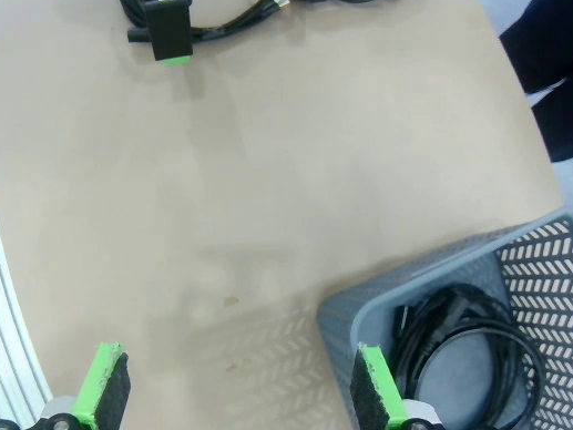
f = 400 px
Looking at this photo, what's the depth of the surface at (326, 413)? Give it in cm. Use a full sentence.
The surface at (326, 413) sits 33.9 centimeters from the camera.
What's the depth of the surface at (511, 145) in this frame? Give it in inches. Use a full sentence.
Seen from the camera, the surface at (511, 145) lies at a depth of 16.1 inches.
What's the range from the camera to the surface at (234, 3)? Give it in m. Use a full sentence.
The camera is separated from the surface at (234, 3) by 0.375 meters.
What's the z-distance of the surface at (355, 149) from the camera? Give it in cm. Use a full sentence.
Measured from the camera, the surface at (355, 149) is 37.4 centimeters away.
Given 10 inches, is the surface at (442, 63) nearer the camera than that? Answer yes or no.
No.
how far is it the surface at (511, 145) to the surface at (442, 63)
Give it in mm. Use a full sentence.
The segment joining the surface at (511, 145) and the surface at (442, 63) has a length of 120 millimeters.
